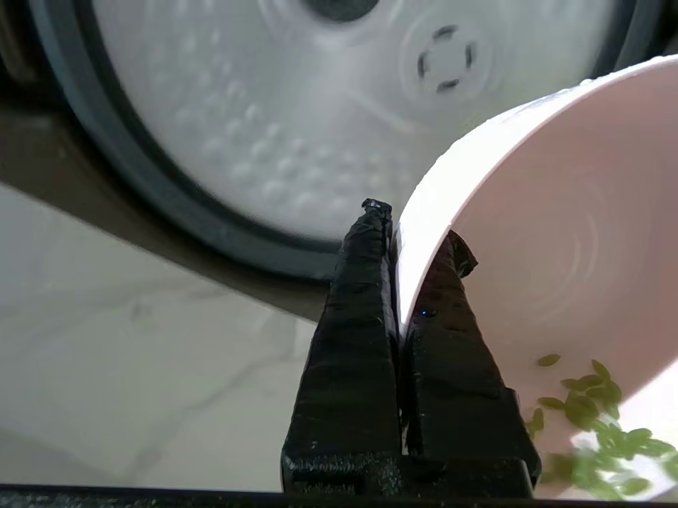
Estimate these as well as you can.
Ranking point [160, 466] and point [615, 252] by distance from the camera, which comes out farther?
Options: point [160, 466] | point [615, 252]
point [160, 466]
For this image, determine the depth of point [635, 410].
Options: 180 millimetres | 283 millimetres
180 millimetres
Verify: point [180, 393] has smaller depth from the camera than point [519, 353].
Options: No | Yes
No
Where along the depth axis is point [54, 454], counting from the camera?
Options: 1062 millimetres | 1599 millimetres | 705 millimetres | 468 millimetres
468 millimetres
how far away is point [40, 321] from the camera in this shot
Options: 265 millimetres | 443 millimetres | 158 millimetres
443 millimetres
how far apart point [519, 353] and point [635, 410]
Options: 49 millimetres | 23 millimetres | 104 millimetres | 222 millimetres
49 millimetres
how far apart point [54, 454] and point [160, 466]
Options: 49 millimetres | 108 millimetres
108 millimetres
